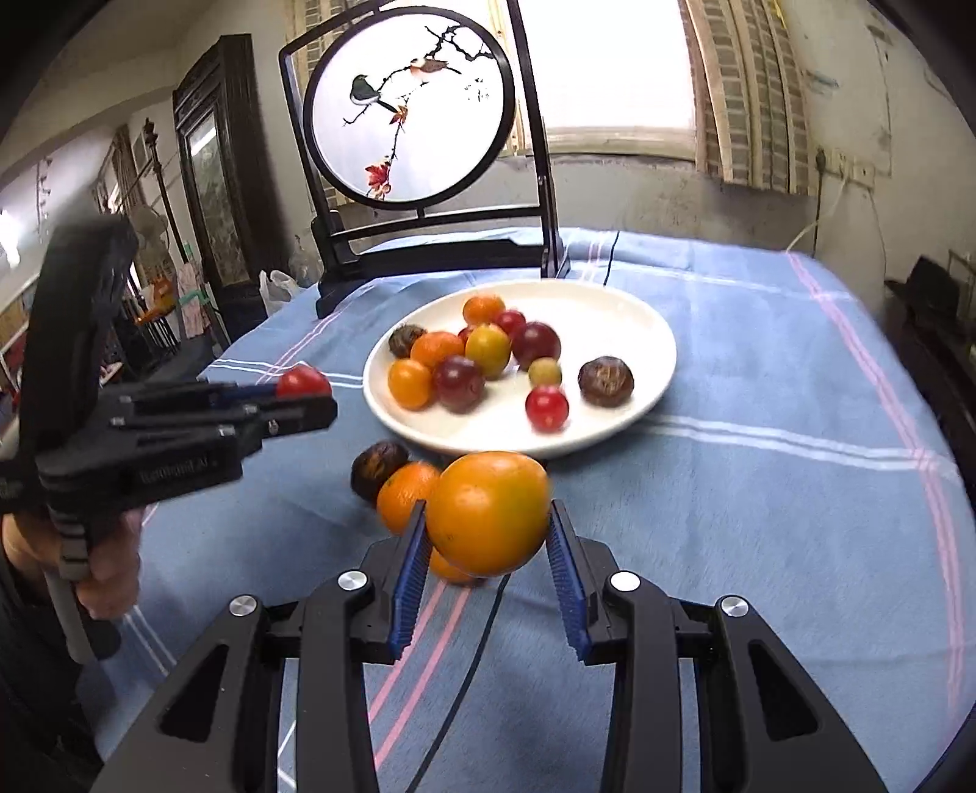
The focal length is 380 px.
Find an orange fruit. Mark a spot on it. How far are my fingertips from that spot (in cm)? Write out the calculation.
Where the fingertips would meet: at (492, 519), depth ≈ 12.9 cm
Orange fruit: at (488, 513), depth ≈ 9.9 cm
Ahead = object depth - fingertip depth = 9.9 - 12.9 = -3.0 cm
Right of the fingertips ≈ -0.1 cm
Down from the fingertips ≈ -1.0 cm
Total distance = √(ahead² + right² + down²) = √((-3.0)² + (-0.1)² + (-1.0)²) = 3.2 cm
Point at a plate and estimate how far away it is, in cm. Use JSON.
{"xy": [635, 321], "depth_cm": 31.7}
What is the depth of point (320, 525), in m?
0.228
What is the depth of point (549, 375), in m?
0.271
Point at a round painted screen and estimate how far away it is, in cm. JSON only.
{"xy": [409, 104], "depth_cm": 33.8}
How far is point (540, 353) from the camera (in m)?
0.290
